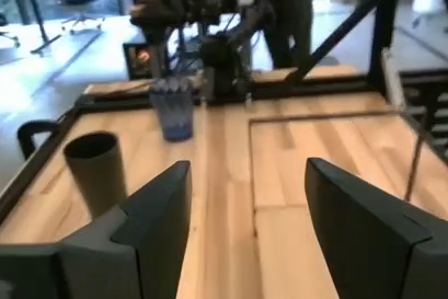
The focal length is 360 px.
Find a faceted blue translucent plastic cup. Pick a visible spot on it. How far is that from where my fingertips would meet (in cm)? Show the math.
Where the fingertips would meet: pixel (246, 175), depth: about 11.0 cm
Faceted blue translucent plastic cup: pixel (170, 89), depth: about 72.1 cm
Ahead = object depth - fingertip depth = 72.1 - 11.0 = 61.1 cm
Right of the fingertips: about -9.9 cm
Down from the fingertips: about -6.7 cm
Distance = sqrt(ahead^2 + right^2 + down^2) = sqrt(61.1^2 + (-9.9)^2 + (-6.7)^2) = 62.3 cm
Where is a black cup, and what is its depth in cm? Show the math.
Location: (102, 191)
Opposite edges: (75, 182), (121, 162)
Size in pixels = sqrt((121 - 75)^2 + (182 - 162)^2) = 50 px
True size: about 6.6 cm
Distance from the camera = focal length * true size / size in pixels = 360 * 6.6 / 50 = 47.5 cm
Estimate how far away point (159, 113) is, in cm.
72.0
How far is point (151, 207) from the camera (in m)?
0.072
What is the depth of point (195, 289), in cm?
43.3
